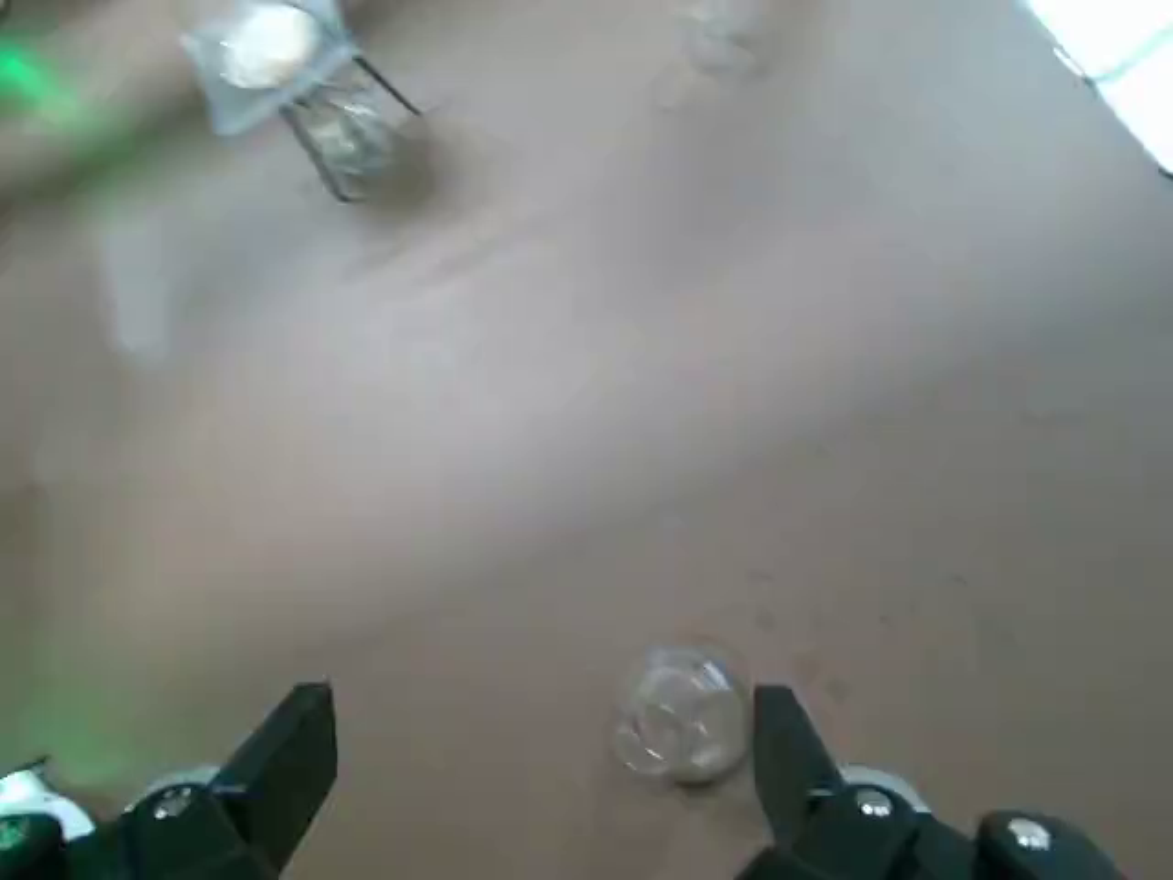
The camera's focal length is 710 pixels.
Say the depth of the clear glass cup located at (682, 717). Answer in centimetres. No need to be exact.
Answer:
Approximately 49 cm.
